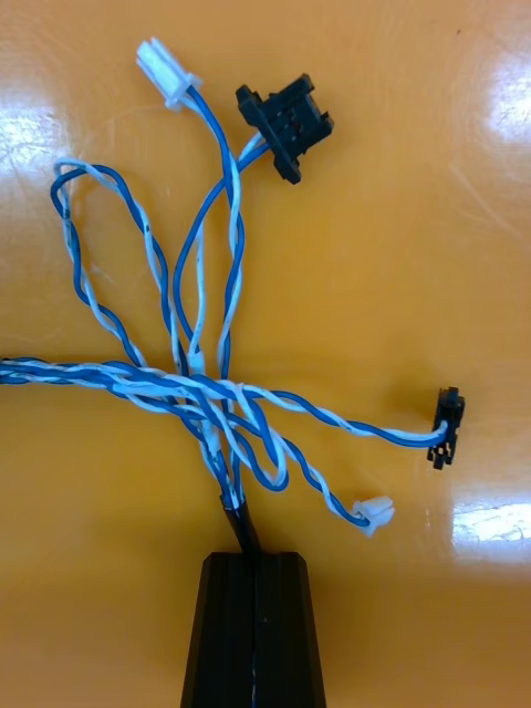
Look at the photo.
Depth reading at the spot at pixel (x=292, y=457)? [inches]
=> 3.5
Report the depth value at the spot at pixel (x=260, y=290). [inches]
=> 3.1
Camera-to-spot at pixel (x=305, y=381) range? [inches]
=> 3.3
Report the depth value at the spot at pixel (x=153, y=430). [inches]
=> 3.5
Looking at this photo, is the spot at pixel (x=99, y=146) or the spot at pixel (x=382, y=685) farther from where the picture was taken?
=> spot at pixel (x=382, y=685)
Camera distance of the spot at pixel (x=423, y=219)? [inches]
=> 2.9
